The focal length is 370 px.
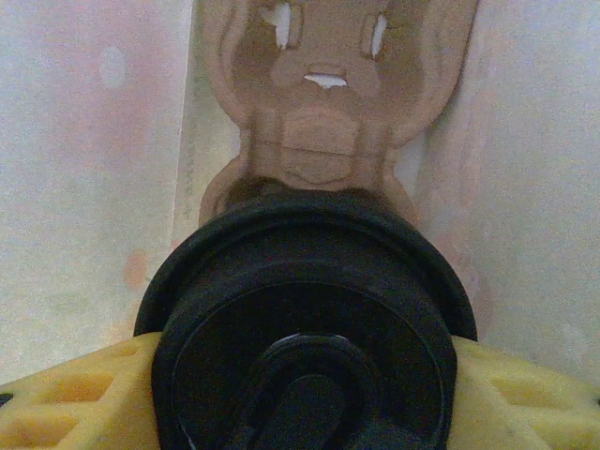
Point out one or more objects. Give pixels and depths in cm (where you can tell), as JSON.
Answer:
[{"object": "takeout coffee", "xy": [305, 309], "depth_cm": 7.5}, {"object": "brown moulded cardboard carrier", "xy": [323, 121]}]

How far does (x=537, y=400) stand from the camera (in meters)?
0.071

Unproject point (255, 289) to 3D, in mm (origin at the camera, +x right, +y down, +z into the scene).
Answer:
(-9, 13, 74)

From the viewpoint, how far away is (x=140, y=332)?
3.61 inches

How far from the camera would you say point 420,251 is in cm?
8.7

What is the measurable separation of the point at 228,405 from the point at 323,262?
3.8 cm

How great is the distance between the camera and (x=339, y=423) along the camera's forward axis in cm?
7.9

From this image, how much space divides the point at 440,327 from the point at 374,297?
0.016 meters

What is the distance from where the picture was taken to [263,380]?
0.253ft

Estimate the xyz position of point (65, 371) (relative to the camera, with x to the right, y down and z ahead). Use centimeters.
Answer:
(-4.6, 2.9, 7.2)

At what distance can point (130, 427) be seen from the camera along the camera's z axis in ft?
0.238

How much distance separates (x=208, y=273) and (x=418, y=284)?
0.048 metres

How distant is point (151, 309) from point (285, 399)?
3.9cm

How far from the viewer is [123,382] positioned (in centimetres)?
7.0

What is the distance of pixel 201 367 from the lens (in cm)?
7.7
